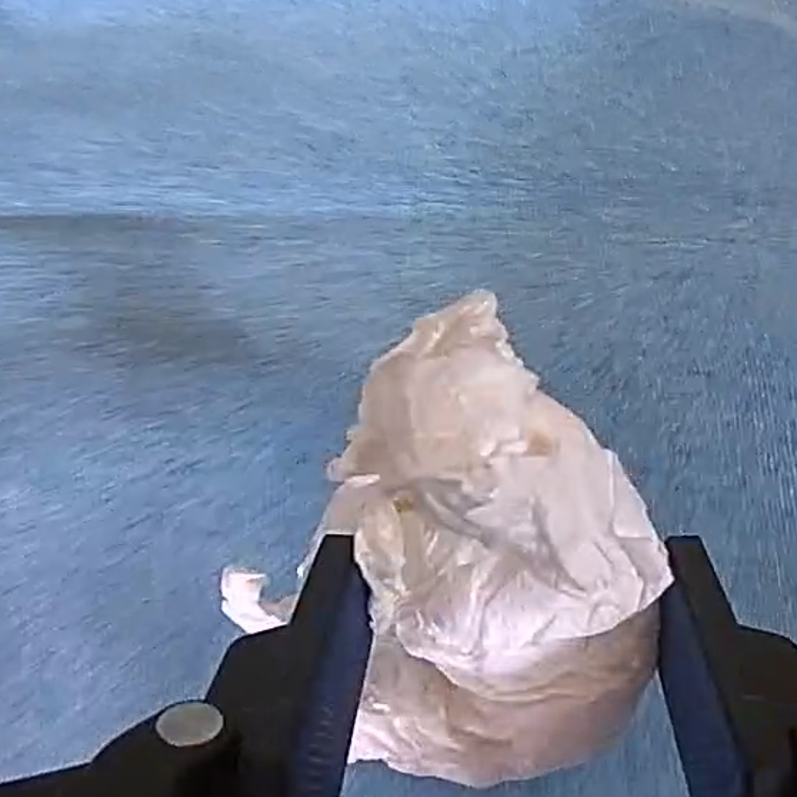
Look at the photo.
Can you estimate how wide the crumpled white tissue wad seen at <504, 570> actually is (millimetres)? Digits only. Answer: 40
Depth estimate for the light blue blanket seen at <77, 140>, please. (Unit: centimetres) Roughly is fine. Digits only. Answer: 20
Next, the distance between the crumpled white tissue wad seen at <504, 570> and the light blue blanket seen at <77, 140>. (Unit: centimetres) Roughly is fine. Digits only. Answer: 16
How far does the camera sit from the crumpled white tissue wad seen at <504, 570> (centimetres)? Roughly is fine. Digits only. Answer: 11
